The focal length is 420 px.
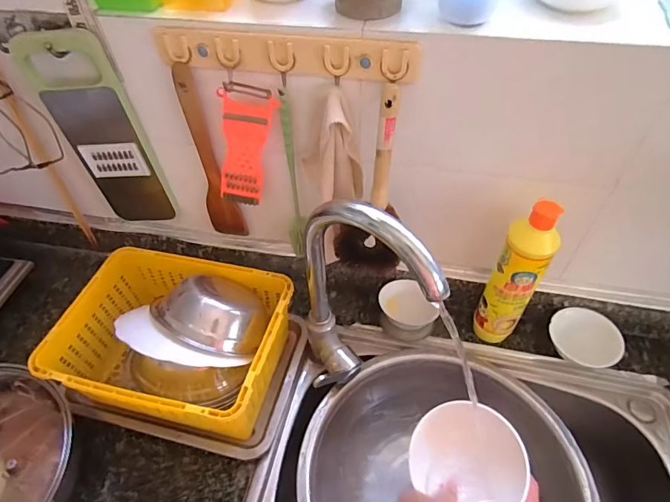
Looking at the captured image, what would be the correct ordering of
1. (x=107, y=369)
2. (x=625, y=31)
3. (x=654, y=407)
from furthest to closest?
1. (x=107, y=369)
2. (x=654, y=407)
3. (x=625, y=31)

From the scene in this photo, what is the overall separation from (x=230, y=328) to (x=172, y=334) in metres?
0.070

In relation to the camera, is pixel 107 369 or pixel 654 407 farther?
pixel 107 369

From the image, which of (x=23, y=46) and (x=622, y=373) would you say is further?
(x=622, y=373)

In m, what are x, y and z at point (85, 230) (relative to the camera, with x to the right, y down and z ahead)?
(-0.446, -0.034, 0.750)

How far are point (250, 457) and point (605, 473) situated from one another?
506 mm

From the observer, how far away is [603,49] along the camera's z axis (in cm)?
44.7

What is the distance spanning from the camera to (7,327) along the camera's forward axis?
2.246 ft

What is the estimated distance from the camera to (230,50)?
47.5cm

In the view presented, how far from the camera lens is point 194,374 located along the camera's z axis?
1.799 ft

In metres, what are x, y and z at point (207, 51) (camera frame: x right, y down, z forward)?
(-0.141, -0.220, 0.480)

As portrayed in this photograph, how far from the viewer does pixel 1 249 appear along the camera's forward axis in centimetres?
82.5

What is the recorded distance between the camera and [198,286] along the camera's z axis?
21.43 inches

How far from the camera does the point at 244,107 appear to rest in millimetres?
501

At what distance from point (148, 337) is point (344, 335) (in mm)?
273

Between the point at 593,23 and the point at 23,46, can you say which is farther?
the point at 23,46

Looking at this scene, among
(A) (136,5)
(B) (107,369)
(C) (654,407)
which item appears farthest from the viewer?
(B) (107,369)

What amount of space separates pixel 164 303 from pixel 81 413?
0.656ft

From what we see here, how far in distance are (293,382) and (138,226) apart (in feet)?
1.285

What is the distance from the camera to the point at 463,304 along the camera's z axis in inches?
26.80

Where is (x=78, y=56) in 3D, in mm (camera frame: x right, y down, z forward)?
(-301, -225, 503)

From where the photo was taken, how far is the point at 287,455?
546mm

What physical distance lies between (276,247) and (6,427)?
438mm
